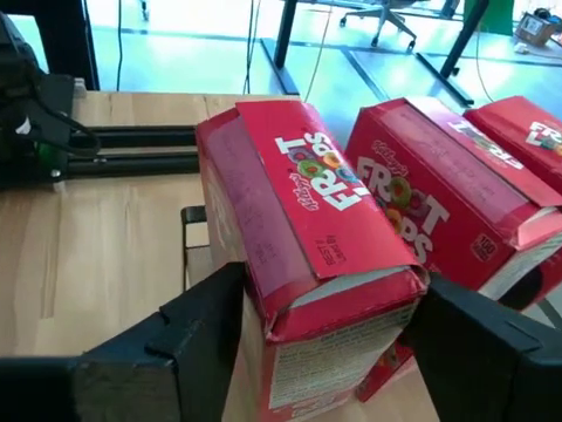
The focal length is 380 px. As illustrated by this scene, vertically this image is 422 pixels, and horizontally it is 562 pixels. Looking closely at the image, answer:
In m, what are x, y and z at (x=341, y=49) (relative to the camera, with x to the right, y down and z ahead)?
(0.477, -1.273, 2.979)

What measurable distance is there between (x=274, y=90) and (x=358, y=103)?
55.5 cm

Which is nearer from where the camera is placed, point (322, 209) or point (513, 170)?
point (322, 209)

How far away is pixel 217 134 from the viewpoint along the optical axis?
0.385 feet

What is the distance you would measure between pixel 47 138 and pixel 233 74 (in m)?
2.147

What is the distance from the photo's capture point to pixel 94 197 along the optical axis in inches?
16.95

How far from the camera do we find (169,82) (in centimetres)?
220.4

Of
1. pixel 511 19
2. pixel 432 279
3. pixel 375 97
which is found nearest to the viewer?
pixel 432 279

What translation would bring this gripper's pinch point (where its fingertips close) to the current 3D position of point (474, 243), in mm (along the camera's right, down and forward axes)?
(45, -9, 3)

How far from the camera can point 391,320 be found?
91 millimetres

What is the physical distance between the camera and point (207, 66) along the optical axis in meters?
2.421

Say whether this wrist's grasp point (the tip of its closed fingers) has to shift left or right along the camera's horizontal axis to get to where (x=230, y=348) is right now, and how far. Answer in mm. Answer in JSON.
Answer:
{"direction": "left", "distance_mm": 25}

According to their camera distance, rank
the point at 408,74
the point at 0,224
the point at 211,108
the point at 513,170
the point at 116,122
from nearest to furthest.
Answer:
the point at 513,170 < the point at 0,224 < the point at 116,122 < the point at 211,108 < the point at 408,74

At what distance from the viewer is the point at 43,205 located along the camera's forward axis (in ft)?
1.344

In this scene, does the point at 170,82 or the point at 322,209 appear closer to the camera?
the point at 322,209

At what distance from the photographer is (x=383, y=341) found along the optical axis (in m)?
0.101

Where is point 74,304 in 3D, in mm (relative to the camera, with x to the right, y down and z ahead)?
(-186, 84, 343)

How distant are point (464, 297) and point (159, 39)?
9.335 feet

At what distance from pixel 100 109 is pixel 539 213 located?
0.555 metres

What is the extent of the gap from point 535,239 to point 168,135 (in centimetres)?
46.4

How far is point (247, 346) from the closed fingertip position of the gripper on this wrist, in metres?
0.031

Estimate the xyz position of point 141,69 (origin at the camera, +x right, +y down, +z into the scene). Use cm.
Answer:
(-82.3, -83.1, 224.2)

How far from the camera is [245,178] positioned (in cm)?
10.3

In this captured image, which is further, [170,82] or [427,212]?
[170,82]

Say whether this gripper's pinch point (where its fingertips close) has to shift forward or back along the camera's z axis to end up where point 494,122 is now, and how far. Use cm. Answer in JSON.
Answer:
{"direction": "forward", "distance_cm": 4.4}

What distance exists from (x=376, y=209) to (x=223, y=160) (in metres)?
0.046

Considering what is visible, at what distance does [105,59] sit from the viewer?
7.330ft
